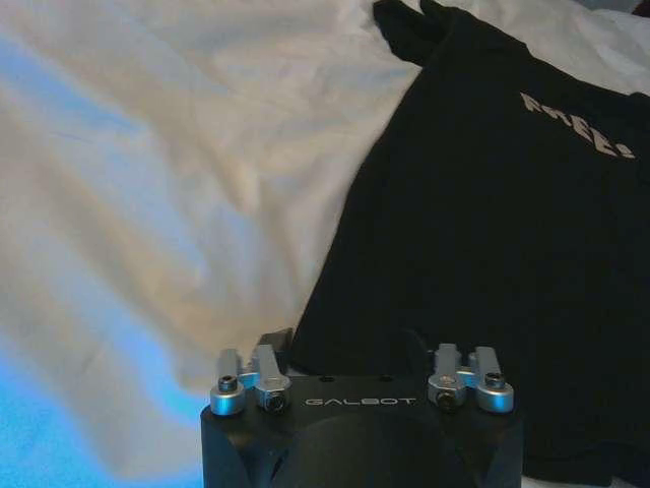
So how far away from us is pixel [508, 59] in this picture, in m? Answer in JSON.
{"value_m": 0.589}
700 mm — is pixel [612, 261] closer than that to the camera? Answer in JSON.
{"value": true}
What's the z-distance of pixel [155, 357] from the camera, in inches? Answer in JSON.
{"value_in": 6.9}
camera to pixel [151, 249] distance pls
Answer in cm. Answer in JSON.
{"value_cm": 19.8}
